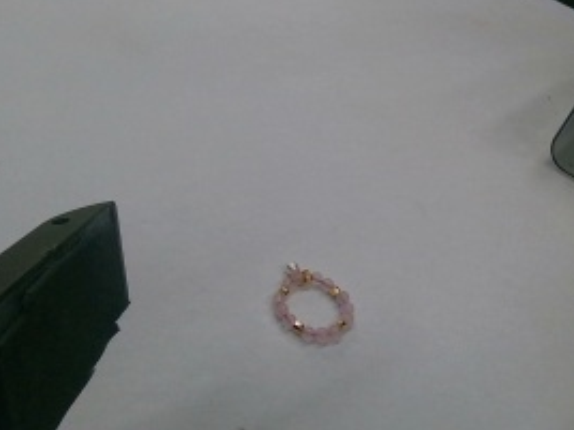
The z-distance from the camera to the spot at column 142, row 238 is 166 mm.
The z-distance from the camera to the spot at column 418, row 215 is 210 mm.
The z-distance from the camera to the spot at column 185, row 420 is 123 mm.
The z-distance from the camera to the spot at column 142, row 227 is 170 mm.
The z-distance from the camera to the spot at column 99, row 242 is 82 mm.
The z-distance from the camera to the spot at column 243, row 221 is 183 mm.
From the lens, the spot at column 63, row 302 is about 71 mm away.
